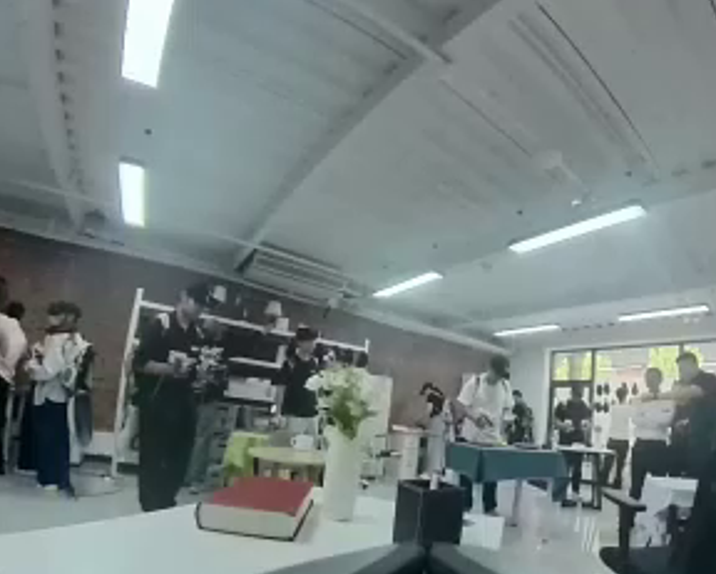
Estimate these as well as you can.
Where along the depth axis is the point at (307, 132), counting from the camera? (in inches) About 110.2 in
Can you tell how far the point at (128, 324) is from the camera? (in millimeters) About 4354 mm
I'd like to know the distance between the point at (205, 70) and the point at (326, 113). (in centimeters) About 82.9 cm
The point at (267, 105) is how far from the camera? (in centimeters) About 256.8 cm
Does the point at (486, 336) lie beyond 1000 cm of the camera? No
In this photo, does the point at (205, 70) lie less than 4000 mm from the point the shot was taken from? Yes
